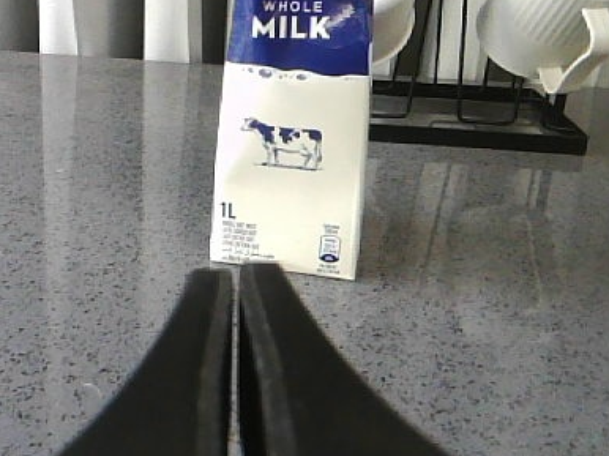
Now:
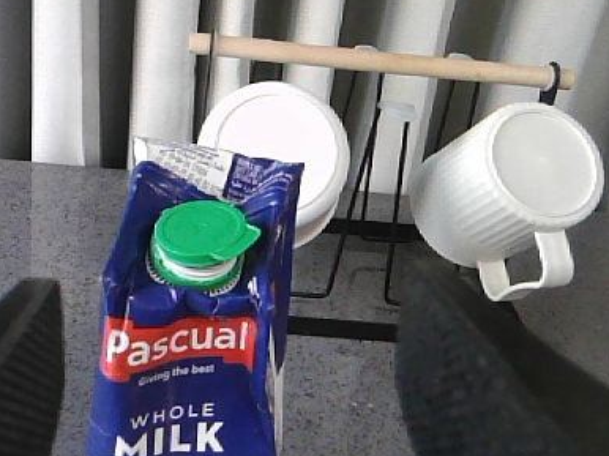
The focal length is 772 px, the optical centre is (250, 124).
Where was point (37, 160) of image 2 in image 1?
[149, 58]
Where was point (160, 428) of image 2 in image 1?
[283, 16]
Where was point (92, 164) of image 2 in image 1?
[195, 61]
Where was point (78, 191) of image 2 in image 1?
[184, 75]
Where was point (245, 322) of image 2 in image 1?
out of view
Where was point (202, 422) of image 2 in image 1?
[314, 16]
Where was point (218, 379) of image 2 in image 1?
out of view
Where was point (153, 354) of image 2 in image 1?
out of view
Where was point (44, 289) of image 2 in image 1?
on the gripper
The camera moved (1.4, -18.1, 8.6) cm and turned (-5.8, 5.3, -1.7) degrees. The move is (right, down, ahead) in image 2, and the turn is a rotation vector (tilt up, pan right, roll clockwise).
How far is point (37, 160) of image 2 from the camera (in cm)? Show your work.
Match in image 1: (149, 58)
Lens distortion: small
With the camera's turn undone = (149, 58) rotated by (5.8, -5.3, 1.7) degrees = (76, -28)
Disparity in y = -28 − 160 = -188 px
Pixels from centre = -28 − 124 = -152 px
Depth = (focal length × move down − pixels from centre × move ahead) / disparity = (772 × (-18.1) − (-152) × 8.6) / (-188) = (-13973.2 − (-1307.2)) / (-188) = -12666 / (-188) = 67.4 cm
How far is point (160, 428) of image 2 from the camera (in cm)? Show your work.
Match in image 1: (283, 16)
Lens distortion: small
With the camera's turn undone = (283, 16) rotated by (5.8, -5.3, 1.7) degrees = (216, -65)
Disparity in y = -65 − 428 = -493 px
Pixels from centre = -65 − 124 = -189 px
Depth = (focal length × move down − pixels from centre × move ahead) / disparity = (772 × (-18.1) − (-189) × 8.6) / (-493) = (-13973.2 − (-1625.4)) / (-493) = -12347.8 / (-493) = 25.0 cm
